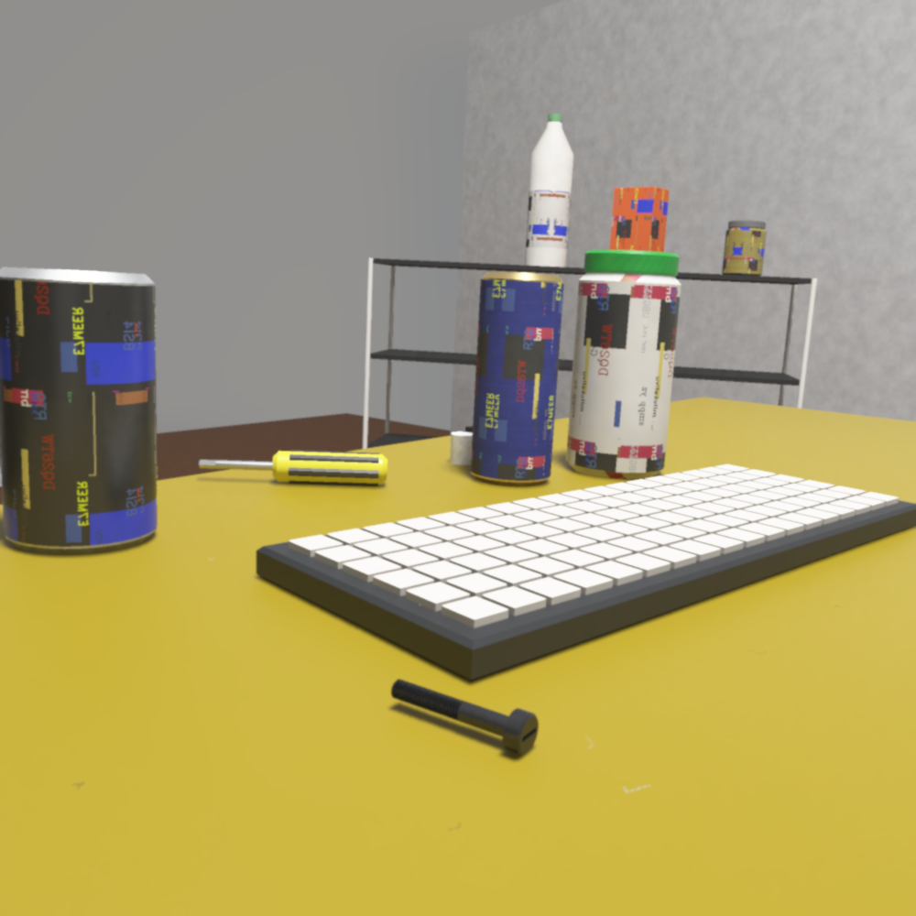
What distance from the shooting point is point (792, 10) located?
380.4cm

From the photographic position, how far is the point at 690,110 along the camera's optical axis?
4268 millimetres

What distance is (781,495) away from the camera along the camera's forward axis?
51.7 cm

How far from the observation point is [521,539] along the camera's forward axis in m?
0.396

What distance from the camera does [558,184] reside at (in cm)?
188.3

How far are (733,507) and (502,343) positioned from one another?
0.571 feet

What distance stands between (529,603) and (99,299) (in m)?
0.219

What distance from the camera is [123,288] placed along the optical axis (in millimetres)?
387

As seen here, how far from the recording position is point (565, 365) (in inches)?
74.29

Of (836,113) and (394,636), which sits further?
(836,113)

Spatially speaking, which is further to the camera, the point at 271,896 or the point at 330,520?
the point at 330,520

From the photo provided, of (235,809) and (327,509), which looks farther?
(327,509)

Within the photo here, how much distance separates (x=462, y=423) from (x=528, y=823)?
5.715 m

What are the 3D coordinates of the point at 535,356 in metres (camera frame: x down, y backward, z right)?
(-0.063, -0.566, 0.048)

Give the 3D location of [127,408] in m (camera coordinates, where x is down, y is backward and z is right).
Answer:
(-0.021, -0.398, -0.144)

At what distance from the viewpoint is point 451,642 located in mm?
293

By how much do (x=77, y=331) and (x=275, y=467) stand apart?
0.189m
